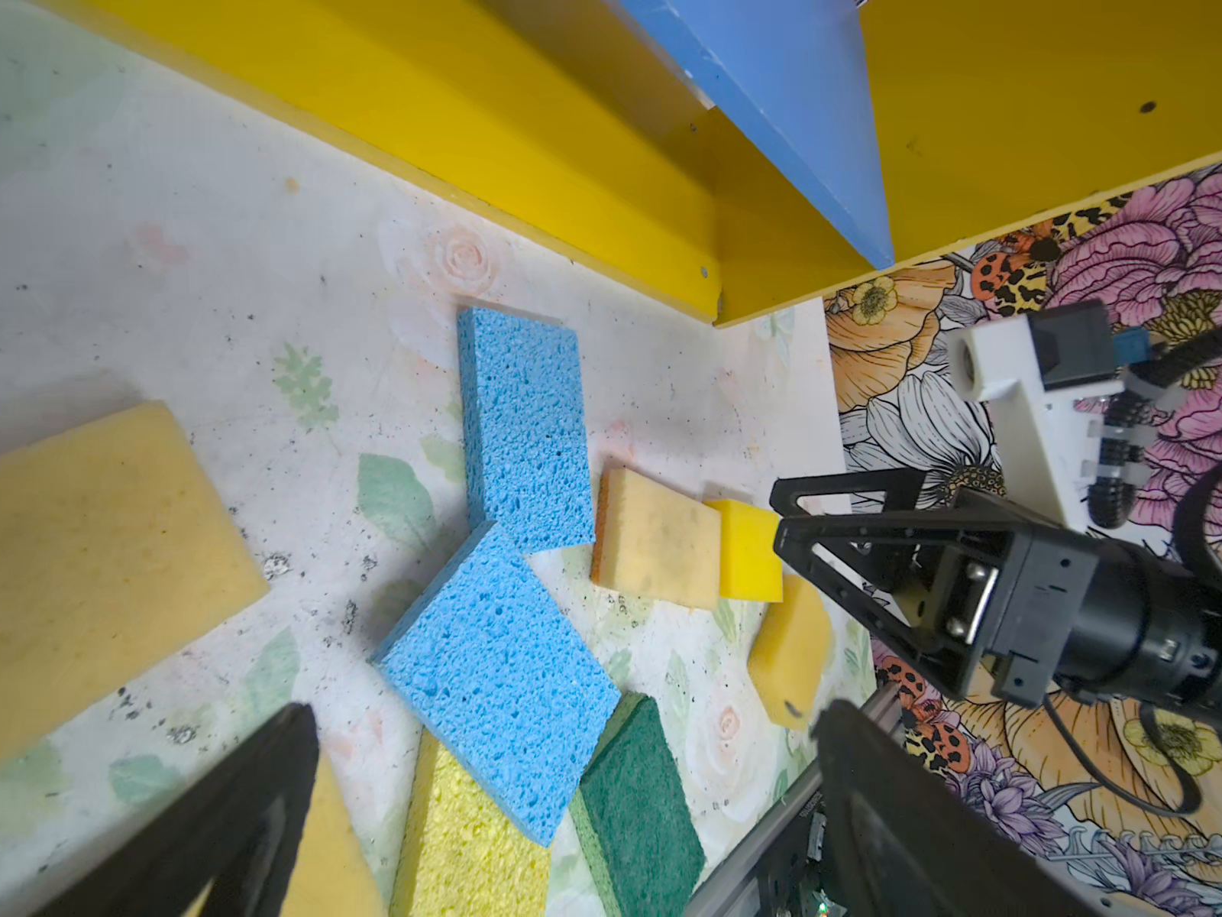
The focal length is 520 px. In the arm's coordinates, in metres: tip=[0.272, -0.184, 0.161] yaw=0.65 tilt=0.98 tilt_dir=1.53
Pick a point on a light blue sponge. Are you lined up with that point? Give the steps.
Light blue sponge: pixel (493, 670)
Where the gripper would land, going straight down: (297, 651)
Offset right in the picture ~ 0.075 m
Offset up in the picture ~ -0.013 m
Picture right, in the arm's axes = (cos(yaw), sin(yaw)) = (cos(0.65), sin(0.65)) = (0.796, 0.605)
Picture up, in the arm's axes = (-sin(yaw), cos(yaw)) = (-0.605, 0.796)
Move = offset right * picture right + offset up * picture up = 0.075 * (0.796, 0.605) + (-0.013) * (-0.605, 0.796) = (0.068, 0.035) m
Target = tip + move = (0.272, -0.184) + (0.068, 0.035) = (0.340, -0.149) m
Length of the move = sqrt(0.068**2 + 0.035**2) = 0.076 m
Lined up (within 0.02 m)? 0.076 >= 0.02, so no
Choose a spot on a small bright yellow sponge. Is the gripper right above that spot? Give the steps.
Small bright yellow sponge: pixel (748, 526)
Where the gripper would land, going straight down: (297, 651)
Offset right in the picture ~ 0.319 m
Offset up in the picture ~ 0.059 m
Picture right, in the arm's axes = (cos(yaw), sin(yaw)) = (cos(0.65), sin(0.65)) = (0.796, 0.605)
Picture up, in the arm's axes = (-sin(yaw), cos(yaw)) = (-0.605, 0.796)
Move = offset right * picture right + offset up * picture up = 0.319 * (0.796, 0.605) + 0.059 * (-0.605, 0.796) = (0.218, 0.240) m
Target = tip + move = (0.272, -0.184) + (0.218, 0.240) = (0.490, 0.056) m
Length of the move = sqrt(0.218**2 + 0.240**2) = 0.324 m
Lined up (within 0.02 m)? 0.324 >= 0.02, so no
